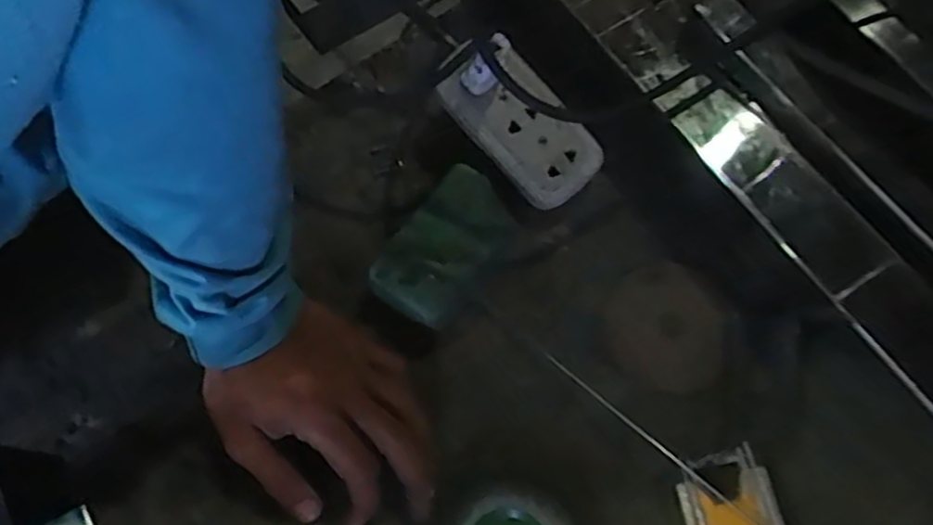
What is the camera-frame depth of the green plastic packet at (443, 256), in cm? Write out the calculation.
Opposite edges: (489, 180), (388, 304)
True span parallel to the image plane ≈ 10.1 cm
Apparent span = √((489 − 388)² + (304 − 180)²) = 160 px
Focal length ≈ 730 px
Depth = focal length × true span ÷ apparent span = 730 × 10.1 ÷ 160 = 46.1 cm
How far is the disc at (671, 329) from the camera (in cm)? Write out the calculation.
Opposite edges: (665, 262), (666, 392)
True span parallel to the image plane ≈ 8.0 cm
Apparent span = √((666 − 665)² + (392 − 262)²) = 130 px
Depth = focal length × true span ÷ apparent span = 730 × 8.0 ÷ 130 = 44.9 cm
